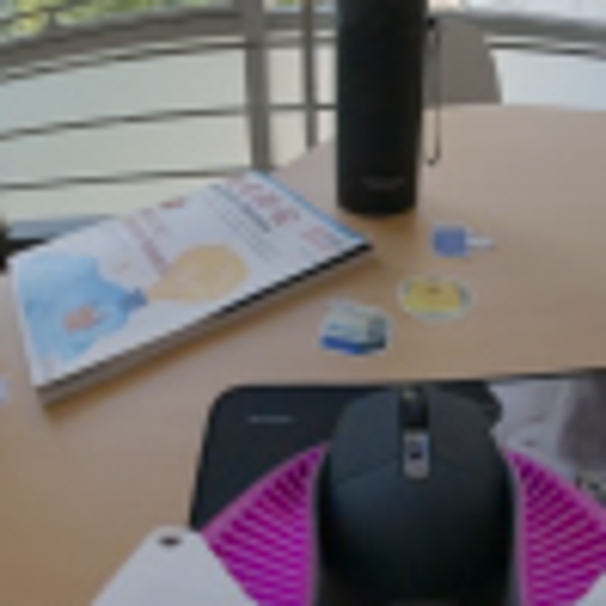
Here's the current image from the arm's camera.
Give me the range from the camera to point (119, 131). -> 168.6 cm
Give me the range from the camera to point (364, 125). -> 44.2 cm
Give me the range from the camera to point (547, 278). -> 39.3 cm
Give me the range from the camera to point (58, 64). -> 155.6 cm
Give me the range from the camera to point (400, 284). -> 40.3 cm
